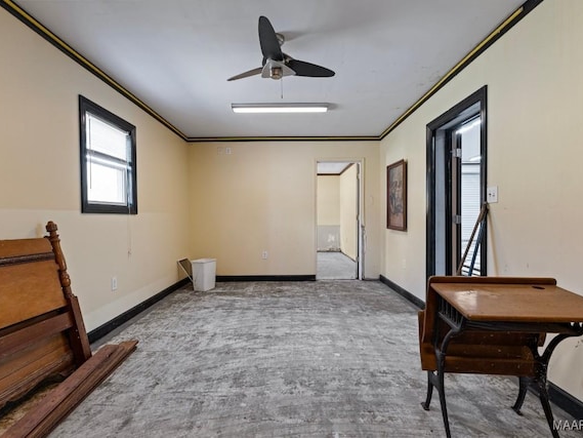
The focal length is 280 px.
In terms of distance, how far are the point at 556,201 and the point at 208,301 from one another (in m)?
3.67

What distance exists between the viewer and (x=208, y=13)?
6.36ft

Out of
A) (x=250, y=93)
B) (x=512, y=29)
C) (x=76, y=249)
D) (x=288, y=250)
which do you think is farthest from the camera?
(x=288, y=250)

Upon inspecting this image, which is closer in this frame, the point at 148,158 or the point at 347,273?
the point at 148,158

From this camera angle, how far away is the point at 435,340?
155 centimetres

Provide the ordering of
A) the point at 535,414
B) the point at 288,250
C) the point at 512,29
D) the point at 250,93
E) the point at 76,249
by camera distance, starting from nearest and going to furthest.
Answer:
the point at 535,414
the point at 512,29
the point at 76,249
the point at 250,93
the point at 288,250

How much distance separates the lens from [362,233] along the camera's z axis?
5011 millimetres

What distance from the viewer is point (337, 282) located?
4.86 m

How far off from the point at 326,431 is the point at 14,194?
2.45 meters

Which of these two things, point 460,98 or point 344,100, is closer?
point 460,98

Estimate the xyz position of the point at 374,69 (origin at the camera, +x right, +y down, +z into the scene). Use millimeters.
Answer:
(790, -1425, 2688)

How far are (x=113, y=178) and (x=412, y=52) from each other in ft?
10.4

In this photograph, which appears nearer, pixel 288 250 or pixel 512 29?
pixel 512 29

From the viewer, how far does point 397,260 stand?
14.0ft

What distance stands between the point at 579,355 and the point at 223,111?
3.94 meters

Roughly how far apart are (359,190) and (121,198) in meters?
3.67

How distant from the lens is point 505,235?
2.07 metres

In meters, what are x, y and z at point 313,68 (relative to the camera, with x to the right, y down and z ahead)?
(0.17, -1.16, 2.18)

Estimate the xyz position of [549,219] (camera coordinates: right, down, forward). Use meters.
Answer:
(1.57, 0.00, 1.72)

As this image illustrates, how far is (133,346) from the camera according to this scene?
2397 mm

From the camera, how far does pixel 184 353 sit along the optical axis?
235cm

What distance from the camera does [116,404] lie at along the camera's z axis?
1.71m

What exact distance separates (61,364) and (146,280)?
5.35ft
